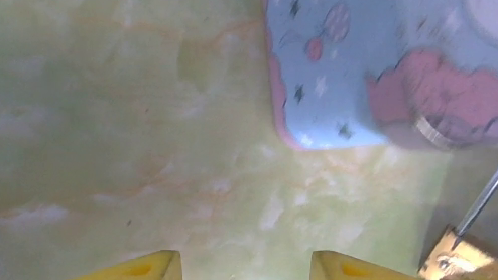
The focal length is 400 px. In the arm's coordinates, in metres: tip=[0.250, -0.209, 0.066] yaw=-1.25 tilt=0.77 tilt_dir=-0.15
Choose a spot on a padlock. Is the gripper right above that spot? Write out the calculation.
Padlock: pixel (469, 261)
Where the gripper would land: (186, 224)
Error right in the picture ~ 0.119 m
Error up in the picture ~ -0.017 m
Picture right, in the arm's axes = (cos(yaw), sin(yaw)) = (cos(-1.25), sin(-1.25)) = (0.315, -0.949)
Picture up, in the arm's axes = (-sin(yaw), cos(yaw)) = (0.949, 0.315)
Move = error right * picture right + error up * picture up = 0.119 * (0.315, -0.949) + (-0.017) * (0.949, 0.315) = (0.021, -0.118) m
New position = tip + move = (0.250, -0.209) + (0.021, -0.118) = (0.271, -0.327) m
Distance to move = sqrt(0.021**2 + (-0.118)**2) = 0.120 m
Lined up (within 0.02 m)? 0.120 >= 0.02, so no
